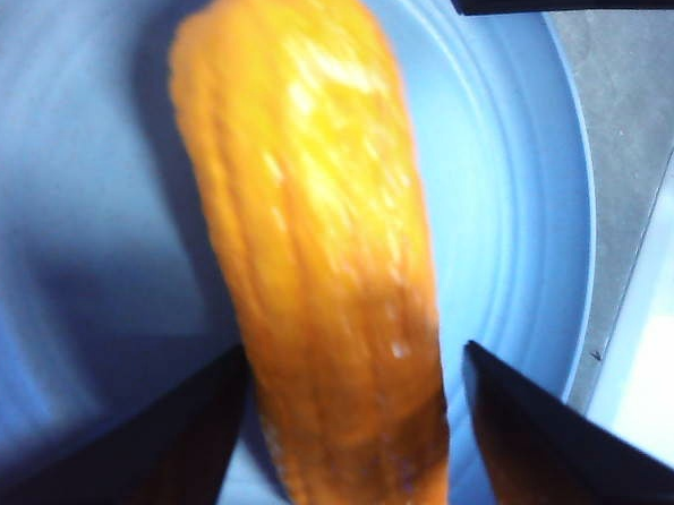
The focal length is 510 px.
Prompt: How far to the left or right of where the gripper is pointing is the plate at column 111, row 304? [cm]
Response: left 6.1

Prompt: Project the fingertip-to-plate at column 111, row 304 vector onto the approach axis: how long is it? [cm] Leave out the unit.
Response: 0.7

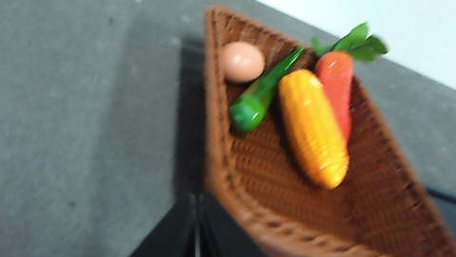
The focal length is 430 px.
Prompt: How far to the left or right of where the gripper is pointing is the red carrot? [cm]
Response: right 14.4

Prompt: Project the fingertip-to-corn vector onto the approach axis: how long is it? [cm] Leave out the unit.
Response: 23.0

